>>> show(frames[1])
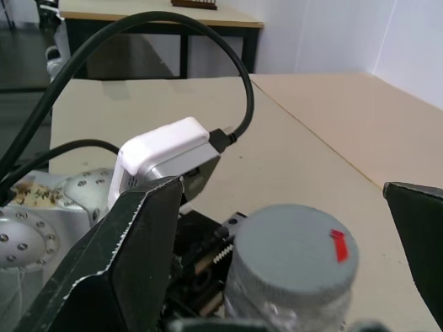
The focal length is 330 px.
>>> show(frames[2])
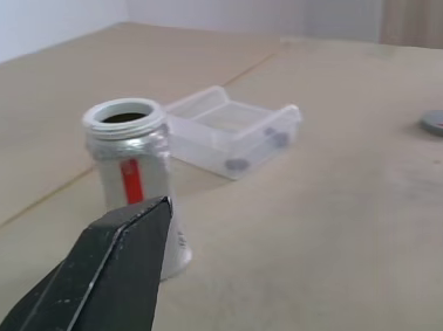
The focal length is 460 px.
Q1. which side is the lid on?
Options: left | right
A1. left

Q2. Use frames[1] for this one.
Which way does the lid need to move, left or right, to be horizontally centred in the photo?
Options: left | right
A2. left

